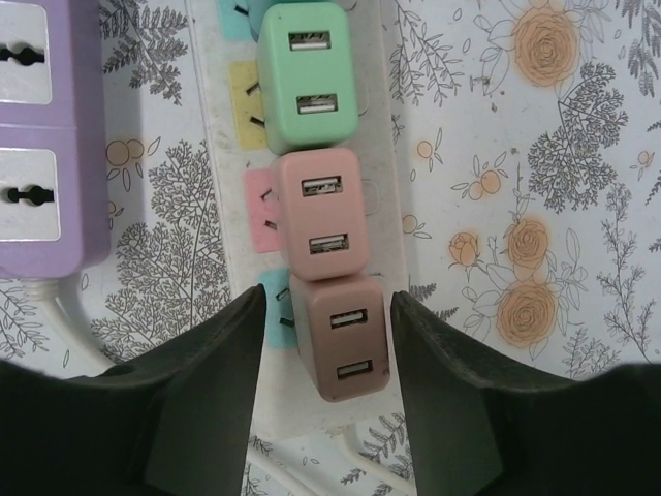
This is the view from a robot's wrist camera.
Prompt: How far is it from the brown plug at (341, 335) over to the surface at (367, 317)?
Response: 10 mm

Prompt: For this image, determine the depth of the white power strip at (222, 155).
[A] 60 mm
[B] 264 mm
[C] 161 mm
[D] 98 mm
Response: C

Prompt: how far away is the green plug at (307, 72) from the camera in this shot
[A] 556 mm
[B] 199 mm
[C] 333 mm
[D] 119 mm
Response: D

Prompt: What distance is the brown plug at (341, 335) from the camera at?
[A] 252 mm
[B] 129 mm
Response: B

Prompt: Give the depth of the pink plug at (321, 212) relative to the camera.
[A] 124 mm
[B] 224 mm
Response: A

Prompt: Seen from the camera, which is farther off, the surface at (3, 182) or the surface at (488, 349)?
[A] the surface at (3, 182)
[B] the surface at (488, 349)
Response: A

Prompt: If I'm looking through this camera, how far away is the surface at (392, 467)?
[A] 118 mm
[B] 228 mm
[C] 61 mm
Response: B

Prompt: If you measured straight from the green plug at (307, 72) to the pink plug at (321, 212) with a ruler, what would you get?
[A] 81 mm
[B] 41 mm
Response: B

